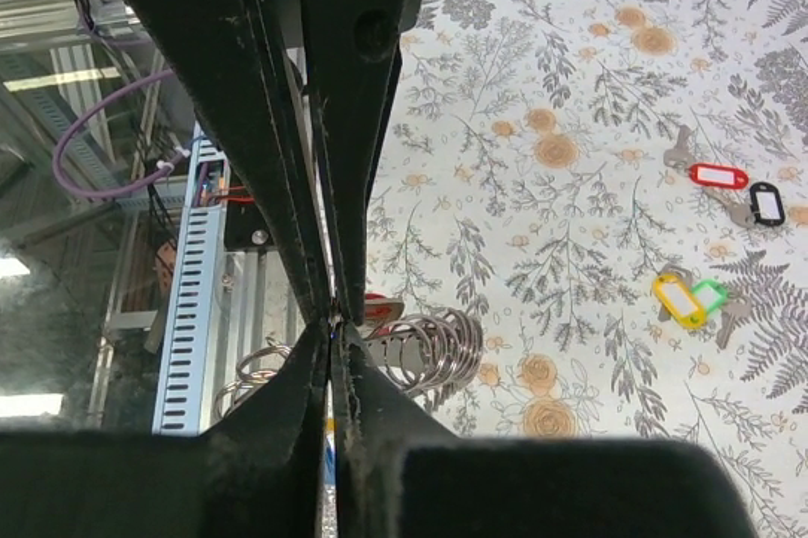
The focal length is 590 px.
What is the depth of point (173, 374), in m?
0.50
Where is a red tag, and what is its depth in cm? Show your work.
Position in the image: (713, 176)
Endpoints: (689, 172), (749, 180)
Size in pixels = sqrt((749 - 689)^2 + (180 - 172)^2) = 61 px
Actual size: about 5.0 cm
Depth = focal length * actual size / size in pixels = 590 * 5.0 / 61 = 48.4 cm
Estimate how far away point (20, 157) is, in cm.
65.3
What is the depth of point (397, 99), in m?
0.61
